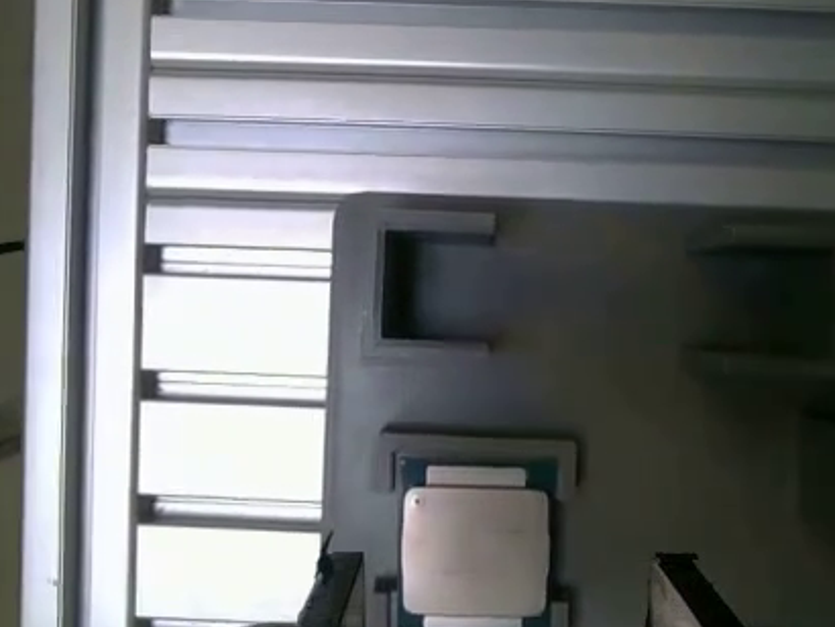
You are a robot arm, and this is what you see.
the thin silvery-white square cpu width, estimated (centimetres) = 4.2
distance camera to the thin silvery-white square cpu (centimetres) = 23.0
